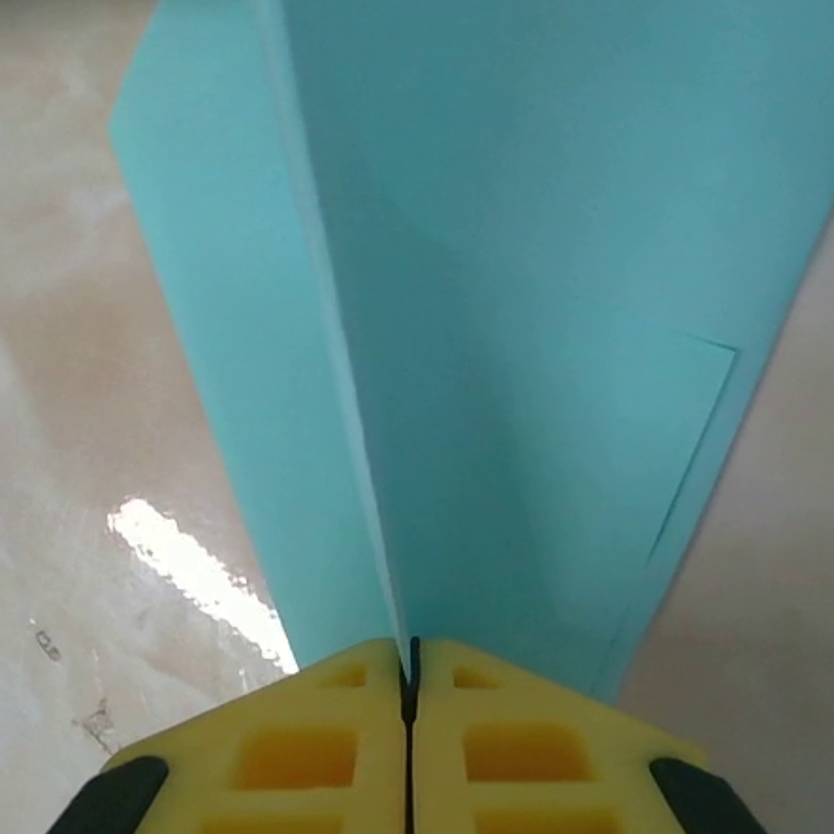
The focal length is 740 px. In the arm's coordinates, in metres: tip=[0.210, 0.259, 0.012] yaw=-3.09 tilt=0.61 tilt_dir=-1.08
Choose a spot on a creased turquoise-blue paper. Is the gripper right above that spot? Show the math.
Creased turquoise-blue paper: at (486, 202)
Spot straight below the gripper: (420, 672)
Gap right in the picture ~ 0.009 m
Gap up in the picture ~ 0.062 m
Picture right, in the arm's axes = (cos(yaw), sin(yaw)) = (cos(-3.09), sin(-3.09)) = (-0.999, -0.052)
Picture up, in the arm's axes = (-sin(yaw), cos(yaw)) = (0.052, -0.999)
Move = gap right * picture right + gap up * picture up = 0.009 * (-0.999, -0.052) + 0.062 * (0.052, -0.999) = (-0.006, -0.062) m
Goal = tip + move = (0.210, 0.259) + (-0.006, -0.062) = (0.204, 0.197) m
Distance to move = sqrt((-0.006)**2 + (-0.062)**2) = 0.062 m
Lined up (within 0.02 m)? 0.062 >= 0.02, so no
